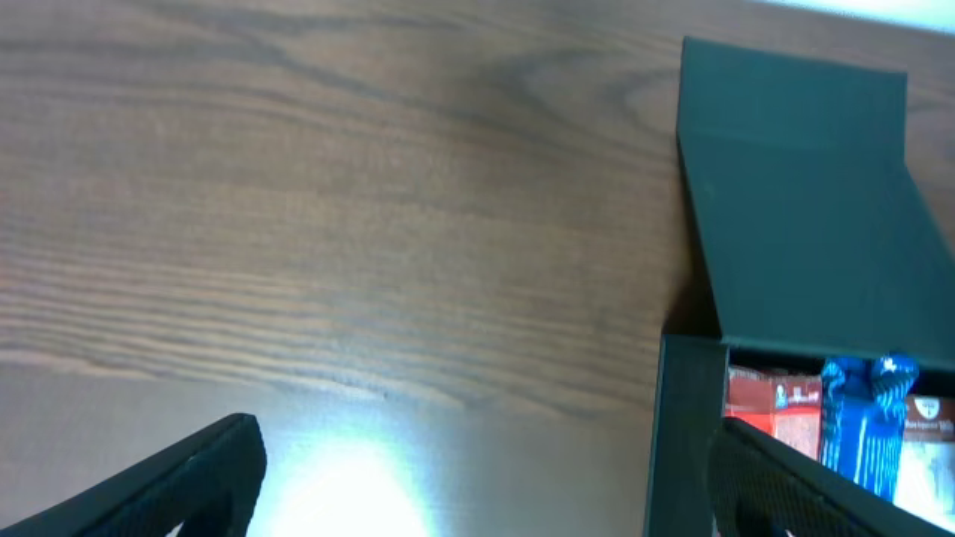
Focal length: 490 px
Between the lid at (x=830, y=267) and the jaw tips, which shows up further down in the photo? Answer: the jaw tips
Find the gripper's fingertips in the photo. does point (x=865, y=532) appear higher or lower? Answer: lower
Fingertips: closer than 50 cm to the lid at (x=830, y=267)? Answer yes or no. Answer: yes
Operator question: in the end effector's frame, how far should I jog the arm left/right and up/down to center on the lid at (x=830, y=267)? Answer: 24.3 cm to the right, 7.4 cm down
